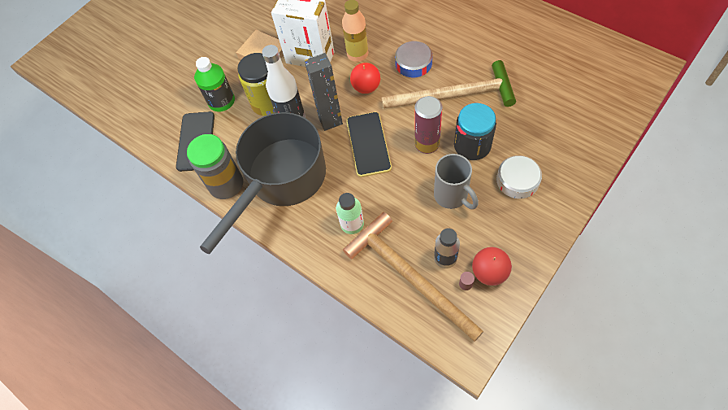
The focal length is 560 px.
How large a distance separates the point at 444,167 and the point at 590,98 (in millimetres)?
388

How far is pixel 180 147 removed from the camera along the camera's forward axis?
123.1 centimetres

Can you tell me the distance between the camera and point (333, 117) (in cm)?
120.2

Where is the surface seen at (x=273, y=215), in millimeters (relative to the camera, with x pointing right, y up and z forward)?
(-185, -22, 1145)

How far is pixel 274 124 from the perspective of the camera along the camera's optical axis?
3.840 feet

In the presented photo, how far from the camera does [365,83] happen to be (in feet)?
4.006

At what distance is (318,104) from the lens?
1146 millimetres

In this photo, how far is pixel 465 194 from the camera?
1.085 m

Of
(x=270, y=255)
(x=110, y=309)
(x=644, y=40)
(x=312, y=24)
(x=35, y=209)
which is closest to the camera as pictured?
(x=312, y=24)

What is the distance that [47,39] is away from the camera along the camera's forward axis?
142.9cm

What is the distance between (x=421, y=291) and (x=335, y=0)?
79.6 centimetres

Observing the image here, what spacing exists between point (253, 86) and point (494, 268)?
0.610 metres

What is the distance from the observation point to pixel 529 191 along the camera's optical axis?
109.1 centimetres

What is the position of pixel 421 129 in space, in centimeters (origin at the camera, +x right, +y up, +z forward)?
(11.3, 14.9, 110.8)

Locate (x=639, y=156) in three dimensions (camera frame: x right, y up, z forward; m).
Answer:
(1.078, 0.189, 2.191)

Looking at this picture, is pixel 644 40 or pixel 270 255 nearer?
pixel 644 40

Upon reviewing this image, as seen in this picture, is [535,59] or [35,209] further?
[35,209]

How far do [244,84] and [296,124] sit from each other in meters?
0.138

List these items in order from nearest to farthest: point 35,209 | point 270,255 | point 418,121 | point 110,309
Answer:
point 418,121 < point 110,309 < point 270,255 < point 35,209

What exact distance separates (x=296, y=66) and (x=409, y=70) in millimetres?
272

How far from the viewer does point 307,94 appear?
128.1 cm

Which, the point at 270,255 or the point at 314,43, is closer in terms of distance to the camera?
the point at 314,43

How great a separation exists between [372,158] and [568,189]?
40.1 centimetres
